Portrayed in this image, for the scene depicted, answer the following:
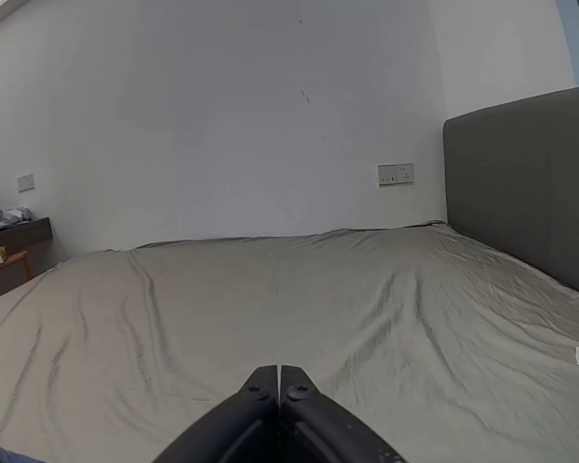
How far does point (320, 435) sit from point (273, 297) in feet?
2.44

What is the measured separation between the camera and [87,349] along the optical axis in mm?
563

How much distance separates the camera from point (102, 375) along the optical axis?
1.566ft

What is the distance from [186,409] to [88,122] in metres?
1.65

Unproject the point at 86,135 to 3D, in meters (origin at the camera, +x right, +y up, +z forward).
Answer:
(-1.134, 0.542, 1.428)

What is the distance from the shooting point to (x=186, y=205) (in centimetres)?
149.1

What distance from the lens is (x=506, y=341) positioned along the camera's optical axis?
1.512 feet

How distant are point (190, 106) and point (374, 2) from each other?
41.96 inches

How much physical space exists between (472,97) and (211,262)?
1.26m

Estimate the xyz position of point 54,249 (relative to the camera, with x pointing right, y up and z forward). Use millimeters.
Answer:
(-1499, -113, 1590)

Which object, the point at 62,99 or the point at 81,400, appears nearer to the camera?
the point at 81,400

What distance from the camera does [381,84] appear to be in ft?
4.30

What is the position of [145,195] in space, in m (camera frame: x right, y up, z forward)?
(-0.752, 0.192, 1.489)

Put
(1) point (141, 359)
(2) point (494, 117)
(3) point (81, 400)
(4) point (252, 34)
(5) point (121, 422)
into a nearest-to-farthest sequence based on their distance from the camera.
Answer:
(5) point (121, 422) → (3) point (81, 400) → (1) point (141, 359) → (2) point (494, 117) → (4) point (252, 34)

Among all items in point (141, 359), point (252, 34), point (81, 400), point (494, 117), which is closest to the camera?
point (81, 400)

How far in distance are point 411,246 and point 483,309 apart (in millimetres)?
538

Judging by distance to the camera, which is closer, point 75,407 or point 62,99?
point 75,407

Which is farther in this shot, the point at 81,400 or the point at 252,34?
the point at 252,34

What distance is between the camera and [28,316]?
72.4 centimetres

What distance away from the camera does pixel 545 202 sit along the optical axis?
653mm

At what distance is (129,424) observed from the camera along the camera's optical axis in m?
0.36

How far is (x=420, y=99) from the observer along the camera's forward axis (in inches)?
51.81

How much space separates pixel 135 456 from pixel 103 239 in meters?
1.54
